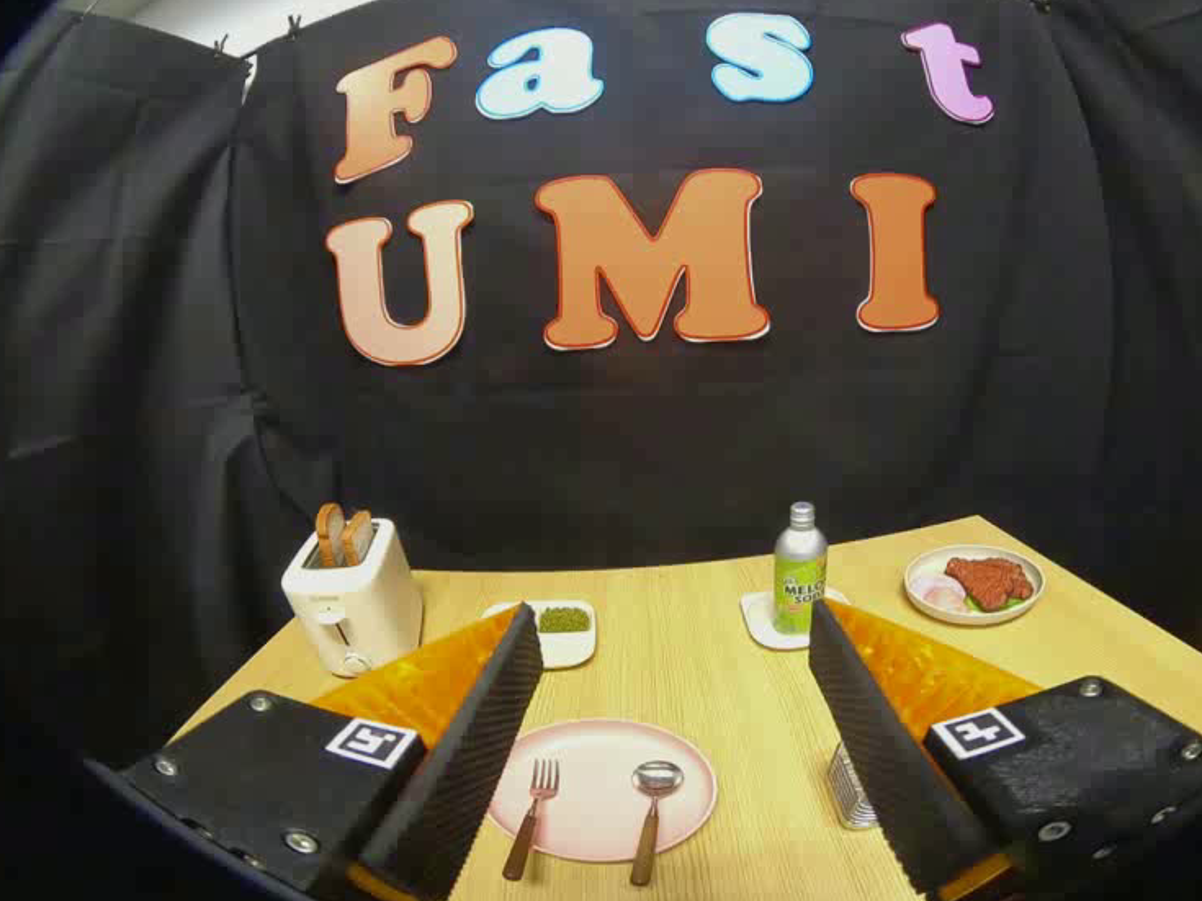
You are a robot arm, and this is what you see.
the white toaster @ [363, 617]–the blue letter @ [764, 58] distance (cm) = 106.7
